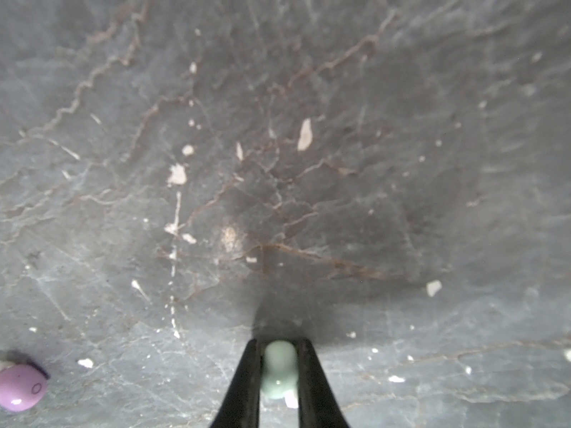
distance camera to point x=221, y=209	3 in
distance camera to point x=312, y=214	3 in
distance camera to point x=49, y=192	3 in
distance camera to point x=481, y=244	3 in
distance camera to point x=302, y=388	3 in
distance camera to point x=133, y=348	4 in
